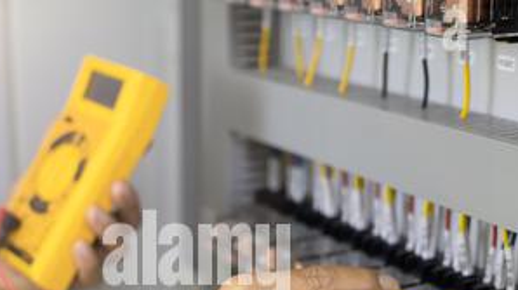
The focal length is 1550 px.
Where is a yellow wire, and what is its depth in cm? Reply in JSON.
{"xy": [466, 87], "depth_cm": 108.6}
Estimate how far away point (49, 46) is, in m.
1.330
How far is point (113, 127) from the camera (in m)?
1.195
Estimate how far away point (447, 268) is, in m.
1.117
